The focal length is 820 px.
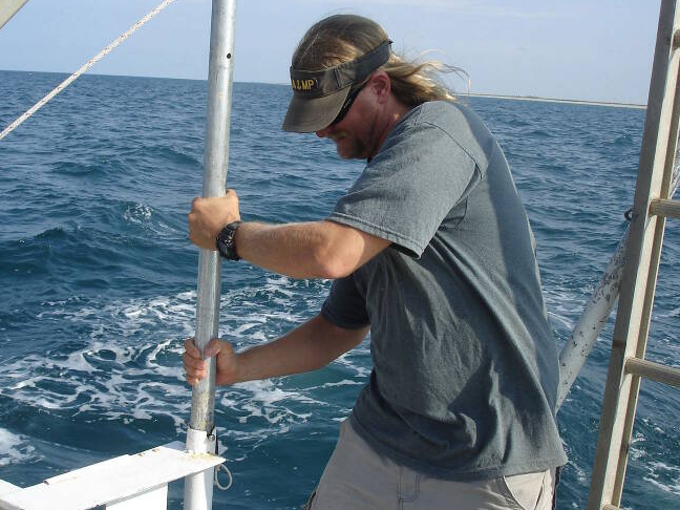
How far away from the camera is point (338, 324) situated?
2.07 meters

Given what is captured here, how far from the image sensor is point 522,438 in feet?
5.32

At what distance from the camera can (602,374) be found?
23.6 feet

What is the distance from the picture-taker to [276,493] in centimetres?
509

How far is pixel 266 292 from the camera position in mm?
8874

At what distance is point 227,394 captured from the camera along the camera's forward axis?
6482mm

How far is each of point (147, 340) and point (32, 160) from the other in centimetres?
1219

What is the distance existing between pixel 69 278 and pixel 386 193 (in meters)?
8.52

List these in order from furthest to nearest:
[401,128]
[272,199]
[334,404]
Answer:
[272,199]
[334,404]
[401,128]

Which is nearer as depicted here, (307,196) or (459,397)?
(459,397)

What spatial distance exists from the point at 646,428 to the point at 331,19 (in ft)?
17.6

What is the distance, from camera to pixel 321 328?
2127mm

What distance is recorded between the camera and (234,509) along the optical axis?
483cm

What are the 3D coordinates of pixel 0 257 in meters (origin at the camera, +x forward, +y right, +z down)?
(9.80, -4.11, 0.03)

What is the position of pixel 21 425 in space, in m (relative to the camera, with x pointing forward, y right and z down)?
(5.71, -2.24, 1.20)

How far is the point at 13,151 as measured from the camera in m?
19.1

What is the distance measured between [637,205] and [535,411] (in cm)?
62

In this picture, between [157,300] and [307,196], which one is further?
[307,196]

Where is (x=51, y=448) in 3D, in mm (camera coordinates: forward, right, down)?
(5390, -1915, 1287)

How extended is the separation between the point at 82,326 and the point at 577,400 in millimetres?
4474

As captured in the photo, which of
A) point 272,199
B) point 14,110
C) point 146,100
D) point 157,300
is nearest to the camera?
point 157,300

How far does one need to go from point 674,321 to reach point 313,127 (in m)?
7.90

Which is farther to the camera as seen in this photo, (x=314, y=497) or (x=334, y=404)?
(x=334, y=404)
